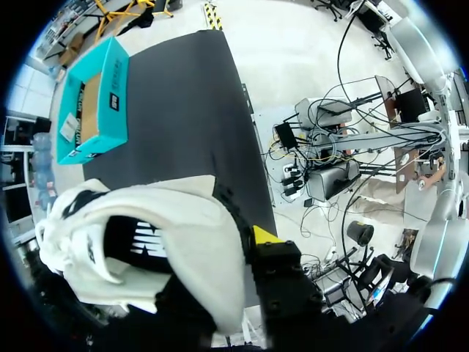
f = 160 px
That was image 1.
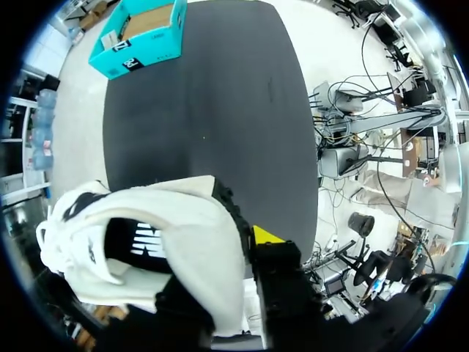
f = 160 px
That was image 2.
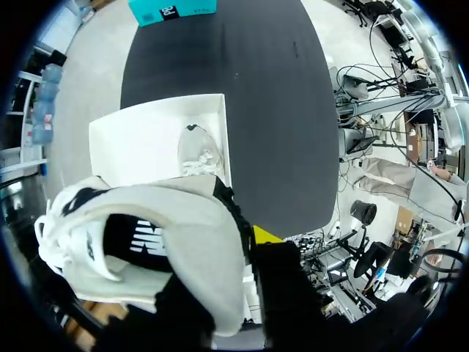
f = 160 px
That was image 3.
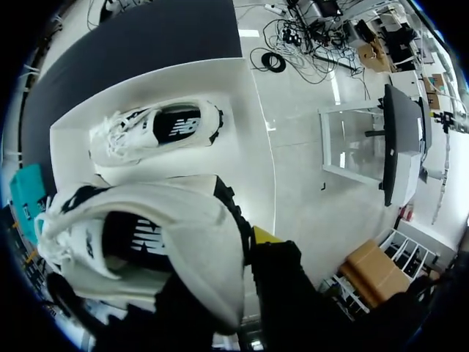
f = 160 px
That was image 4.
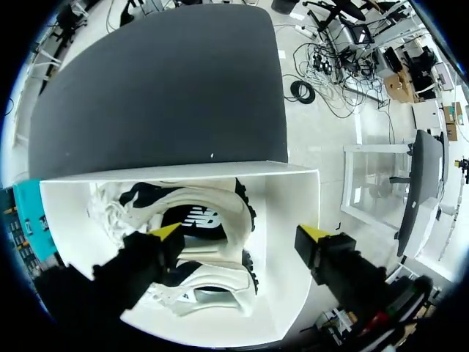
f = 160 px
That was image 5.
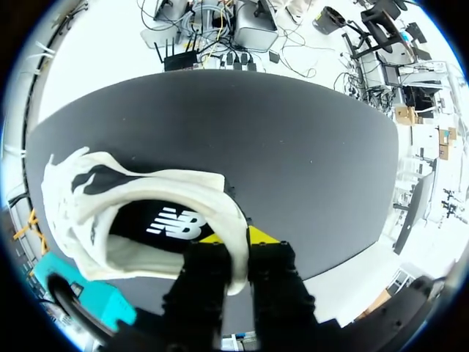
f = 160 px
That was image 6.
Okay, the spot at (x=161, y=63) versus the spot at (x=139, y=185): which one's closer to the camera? spot at (x=139, y=185)
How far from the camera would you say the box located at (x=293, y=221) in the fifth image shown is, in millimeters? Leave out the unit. 151
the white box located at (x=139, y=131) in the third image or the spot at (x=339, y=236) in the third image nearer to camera white box located at (x=139, y=131) in the third image
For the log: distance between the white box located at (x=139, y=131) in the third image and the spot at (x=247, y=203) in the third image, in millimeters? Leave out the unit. 370
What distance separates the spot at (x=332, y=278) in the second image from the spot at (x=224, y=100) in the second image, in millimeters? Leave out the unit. 1874
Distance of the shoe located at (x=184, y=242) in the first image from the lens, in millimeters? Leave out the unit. 68
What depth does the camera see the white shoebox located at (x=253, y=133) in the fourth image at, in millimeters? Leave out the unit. 194
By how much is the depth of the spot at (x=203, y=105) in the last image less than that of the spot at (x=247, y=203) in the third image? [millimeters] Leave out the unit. 256
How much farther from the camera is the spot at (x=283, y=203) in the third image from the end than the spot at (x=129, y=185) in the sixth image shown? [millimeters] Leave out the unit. 1195
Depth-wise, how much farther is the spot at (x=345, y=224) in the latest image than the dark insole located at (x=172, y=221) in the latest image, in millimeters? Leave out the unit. 125
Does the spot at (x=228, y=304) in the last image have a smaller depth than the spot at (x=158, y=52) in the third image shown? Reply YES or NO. YES.
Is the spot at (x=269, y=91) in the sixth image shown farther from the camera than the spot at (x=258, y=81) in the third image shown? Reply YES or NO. NO.
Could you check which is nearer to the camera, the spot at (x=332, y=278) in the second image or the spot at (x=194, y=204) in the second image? spot at (x=194, y=204) in the second image
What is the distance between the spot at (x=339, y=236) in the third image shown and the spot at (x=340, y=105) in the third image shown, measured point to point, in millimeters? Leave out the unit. 1508
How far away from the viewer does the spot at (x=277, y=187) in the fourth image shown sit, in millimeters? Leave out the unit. 1232
